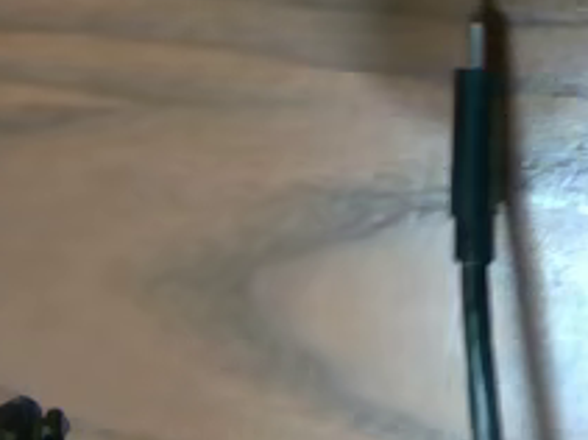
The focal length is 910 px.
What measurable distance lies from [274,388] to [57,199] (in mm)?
56

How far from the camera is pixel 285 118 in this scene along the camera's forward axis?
15.7 centimetres

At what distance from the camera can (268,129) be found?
15.9 cm

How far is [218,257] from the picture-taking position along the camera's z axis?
0.174m

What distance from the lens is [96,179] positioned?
18.1 centimetres

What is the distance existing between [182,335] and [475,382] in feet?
0.205

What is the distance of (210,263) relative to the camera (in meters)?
0.176

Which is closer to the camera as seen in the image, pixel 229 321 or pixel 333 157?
pixel 333 157

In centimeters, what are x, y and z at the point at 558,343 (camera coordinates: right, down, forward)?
(4.4, 2.1, 14.8)

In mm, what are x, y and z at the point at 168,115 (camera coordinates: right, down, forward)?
(-21, -19, 168)

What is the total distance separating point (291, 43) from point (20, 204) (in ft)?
0.232

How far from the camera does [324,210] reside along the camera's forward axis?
0.524 feet

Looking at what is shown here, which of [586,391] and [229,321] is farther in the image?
[229,321]

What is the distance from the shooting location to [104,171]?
17.9cm

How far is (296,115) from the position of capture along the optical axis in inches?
6.12

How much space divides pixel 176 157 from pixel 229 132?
0.042ft

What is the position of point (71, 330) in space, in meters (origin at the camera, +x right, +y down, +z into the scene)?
(-0.043, 0.021, 0.198)

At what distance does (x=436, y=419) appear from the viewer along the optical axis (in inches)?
6.52

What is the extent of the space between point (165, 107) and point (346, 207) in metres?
0.038

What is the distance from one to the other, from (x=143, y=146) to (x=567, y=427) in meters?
0.090
